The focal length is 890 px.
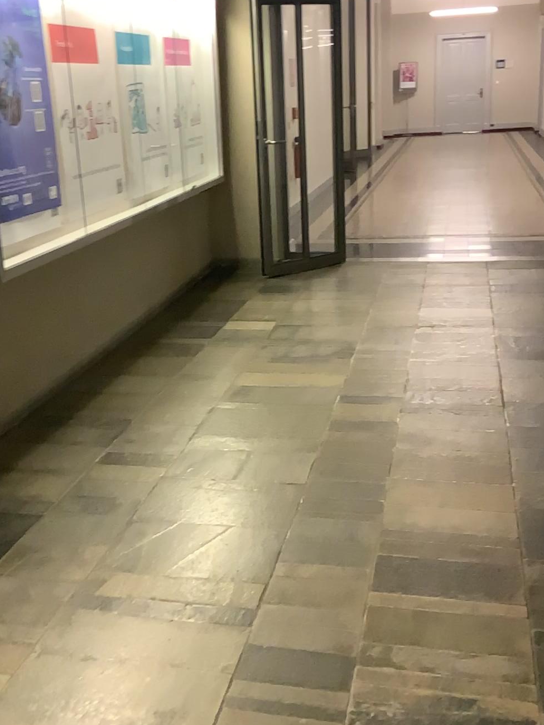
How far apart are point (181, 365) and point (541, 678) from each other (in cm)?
295

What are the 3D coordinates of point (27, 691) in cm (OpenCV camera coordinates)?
(-63, 85, 232)

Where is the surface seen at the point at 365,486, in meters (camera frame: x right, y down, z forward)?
(0.35, 0.47, 3.40)

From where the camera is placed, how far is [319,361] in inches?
192

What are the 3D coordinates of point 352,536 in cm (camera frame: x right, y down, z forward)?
(27, 58, 303)

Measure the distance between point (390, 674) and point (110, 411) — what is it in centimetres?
231

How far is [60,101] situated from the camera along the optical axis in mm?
4417

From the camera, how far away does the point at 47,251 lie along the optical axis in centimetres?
410

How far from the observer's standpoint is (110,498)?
3390mm

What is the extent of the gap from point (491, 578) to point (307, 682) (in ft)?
2.44

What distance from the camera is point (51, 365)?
14.9ft

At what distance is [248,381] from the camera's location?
459 cm

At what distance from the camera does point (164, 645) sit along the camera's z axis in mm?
2492

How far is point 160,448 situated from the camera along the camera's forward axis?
382cm

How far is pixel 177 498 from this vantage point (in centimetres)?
336
